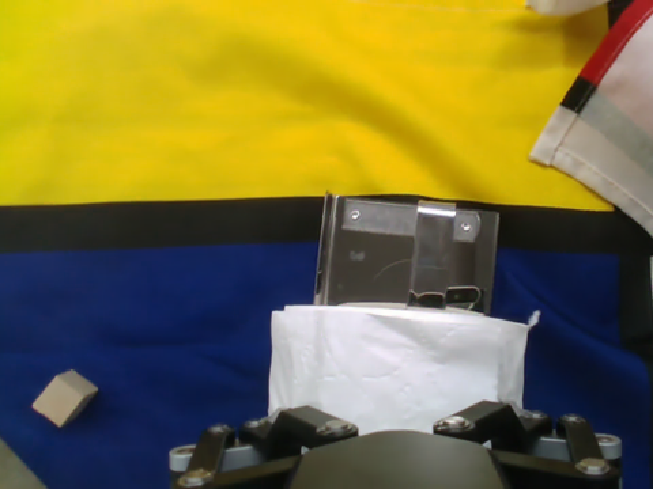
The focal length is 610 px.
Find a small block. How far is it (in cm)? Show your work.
Pixel: (68, 393)
Endpoints: (48, 384), (81, 410)
Size in pixels = sqrt((81 - 48)**2 + (410 - 384)**2) = 42 px
Physical size ~ 2.1 cm
Distance from the camera = focal length * physical size / size in pixels = 610 * 2.1 / 42 = 30.5 cm
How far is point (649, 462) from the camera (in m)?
0.355
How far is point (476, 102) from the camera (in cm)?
36.9
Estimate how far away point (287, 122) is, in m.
0.359
